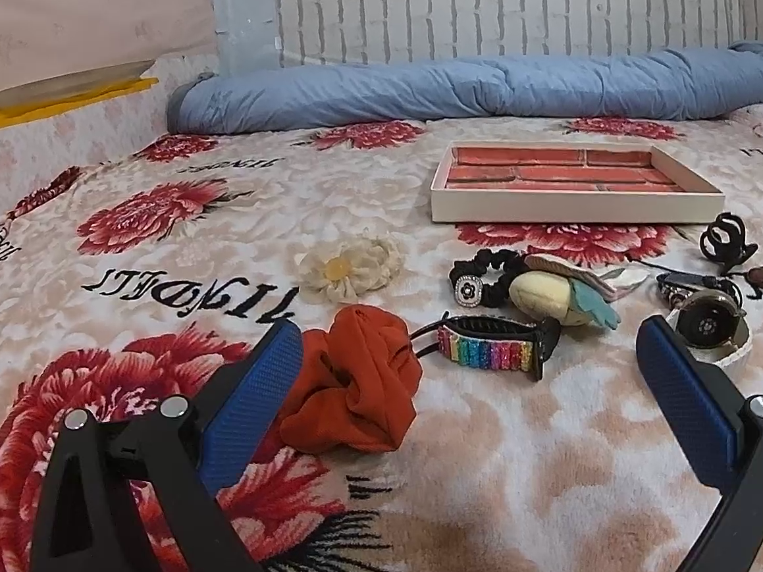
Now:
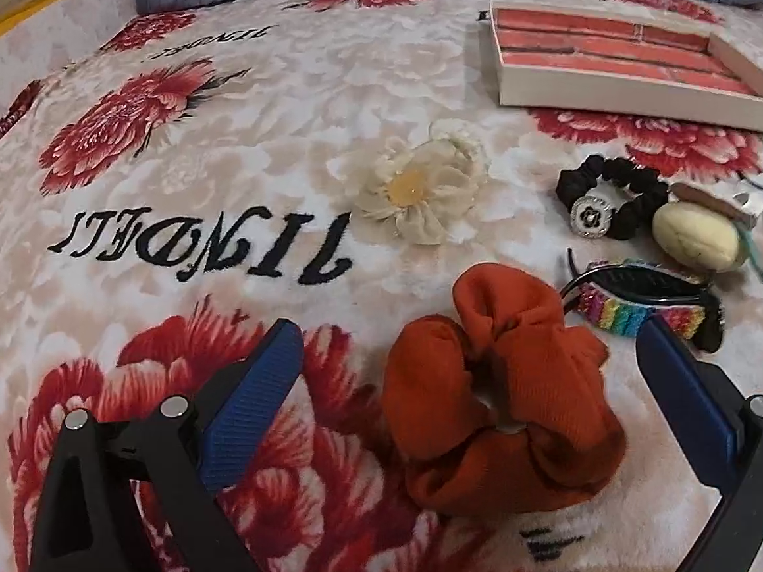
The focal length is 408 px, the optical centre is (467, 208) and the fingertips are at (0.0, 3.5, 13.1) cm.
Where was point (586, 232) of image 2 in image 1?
[465, 302]
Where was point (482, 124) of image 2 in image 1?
[414, 235]
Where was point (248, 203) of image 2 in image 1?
[234, 275]
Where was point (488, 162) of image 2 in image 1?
[404, 257]
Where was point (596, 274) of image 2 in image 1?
[450, 320]
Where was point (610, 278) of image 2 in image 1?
[462, 323]
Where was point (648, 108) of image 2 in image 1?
[560, 215]
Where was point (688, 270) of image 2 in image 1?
[531, 320]
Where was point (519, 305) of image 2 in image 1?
[372, 328]
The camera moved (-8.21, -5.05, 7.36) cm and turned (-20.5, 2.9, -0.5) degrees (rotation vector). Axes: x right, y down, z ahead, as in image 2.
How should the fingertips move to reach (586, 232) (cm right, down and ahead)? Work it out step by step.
In image 1: (465, 302)
Lens distortion: small
Without the rotation = (465, 302) rotated by (20.5, -2.9, 0.5) degrees = (444, 154)
Parallax in x = 444 - 586 = -142 px
Pixels from centre = 444 - 467 = -23 px
Depth = (focal length × move right - pixels from centre × move ahead) / parallax = (408 × (-8.21) - (-23) × 7.36) / (-142) = (-3349.68 - (-169.28)) / (-142) = -3180.4 / (-142) = 22.4 cm
Right of the camera ≈ 6.7 cm
Down from the camera ≈ 1.4 cm
From the fingertips = (right, down, depth) - fingertips = (6.7, 1.4, 22.4) - (0.0, 3.5, 13.1) = (6.7, -2.1, 9.3) cm
Between the fingers? no
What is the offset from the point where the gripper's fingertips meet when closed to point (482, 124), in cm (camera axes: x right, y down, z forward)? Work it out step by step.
In image 1: (414, 235)
Lens distortion: small
Without the rotation = (414, 235) rotated by (20.5, -2.9, 0.5) degrees = (390, 84)
Parallax in x = 390 - 482 = -92 px
Pixels from centre = 390 - 467 = -77 px
Depth = (focal length × move right - pixels from centre × move ahead) / parallax = (408 × (-8.21) - (-77) × 7.36) / (-92) = (-3349.68 - (-566.72)) / (-92) = -2782.96 / (-92) = 30.2 cm
Right of the camera = (x - centre x) × depth / focal length = (482 - 467) × 30.2 / 408 = 1.1 cm
Down from the camera = (y - centre y) × depth / focal length = (124 - 208) × 30.2 / 408 = -6.2 cm
From the fingertips = (right, down, depth) - fingertips = (1.1, -6.2, 30.2) - (0.0, 3.5, 13.1) = (1.1, -9.7, 17.1) cm
Between the fingers? no
